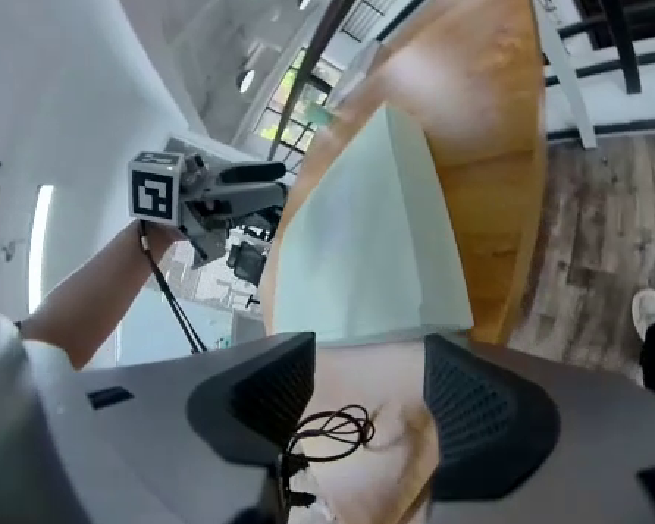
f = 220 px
1. When you look at this photo, can you tell me which of the two, the spot at pixel (260, 326) or the spot at pixel (193, 138), is positioned farther away from the camera that took it? Reply in plain English.
Depth comparison of the spot at pixel (260, 326) and the spot at pixel (193, 138): the farther is the spot at pixel (260, 326).
2. Which one is deeper in the image, the spot at pixel (530, 282) or the spot at pixel (539, 91)? Reply in plain English.
Of the spot at pixel (539, 91) and the spot at pixel (530, 282), the more remote from the camera is the spot at pixel (530, 282).
3. Quick one: depth of the spot at pixel (221, 71)? Reply in plain English.
Along the camera's viewing axis, the spot at pixel (221, 71) is 3932 mm out.
4. Please compute the straight-line distance between the spot at pixel (260, 326) and the spot at pixel (539, 91). Reply in plain English.
From the spot at pixel (260, 326) to the spot at pixel (539, 91) it is 3383 mm.
